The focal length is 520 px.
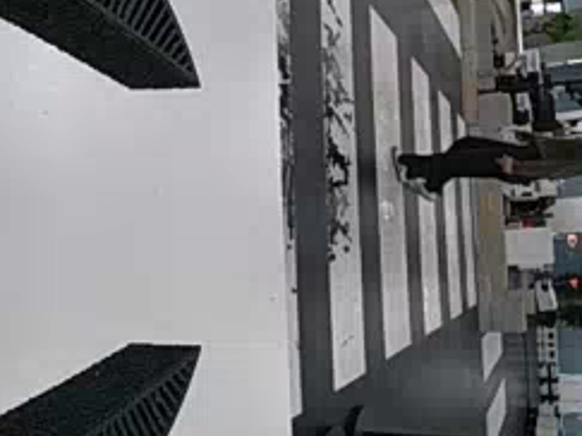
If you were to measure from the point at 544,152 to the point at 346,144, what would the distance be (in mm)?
1258

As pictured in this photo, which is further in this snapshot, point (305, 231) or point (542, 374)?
point (542, 374)

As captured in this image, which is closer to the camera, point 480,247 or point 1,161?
point 1,161

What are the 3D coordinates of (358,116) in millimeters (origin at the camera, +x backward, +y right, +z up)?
(-2990, 396, 590)

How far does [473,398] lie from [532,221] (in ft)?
14.653

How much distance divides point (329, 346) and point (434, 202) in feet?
7.906

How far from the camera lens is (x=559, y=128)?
9713 mm

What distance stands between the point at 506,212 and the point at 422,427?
6.381 meters

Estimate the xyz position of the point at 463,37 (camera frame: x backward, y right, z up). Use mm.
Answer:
(-6306, 2185, 2303)

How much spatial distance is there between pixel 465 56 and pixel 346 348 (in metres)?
4.913

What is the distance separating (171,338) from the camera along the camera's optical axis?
47.6cm

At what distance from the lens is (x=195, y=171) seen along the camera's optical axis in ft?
1.703

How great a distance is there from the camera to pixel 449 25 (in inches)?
222.23

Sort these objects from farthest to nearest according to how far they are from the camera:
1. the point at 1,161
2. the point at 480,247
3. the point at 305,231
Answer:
the point at 480,247 → the point at 305,231 → the point at 1,161

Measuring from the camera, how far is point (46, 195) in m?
0.387

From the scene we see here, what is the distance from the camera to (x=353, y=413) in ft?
8.708

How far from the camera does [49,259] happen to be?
385mm

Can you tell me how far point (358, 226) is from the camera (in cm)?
288.0

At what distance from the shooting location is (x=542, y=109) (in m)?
8.965

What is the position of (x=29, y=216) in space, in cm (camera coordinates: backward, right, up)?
(-37.6, -16.8, 0.1)

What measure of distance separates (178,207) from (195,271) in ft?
0.206

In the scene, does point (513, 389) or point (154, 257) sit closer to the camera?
point (154, 257)

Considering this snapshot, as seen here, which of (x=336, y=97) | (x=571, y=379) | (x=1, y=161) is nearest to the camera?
(x=1, y=161)
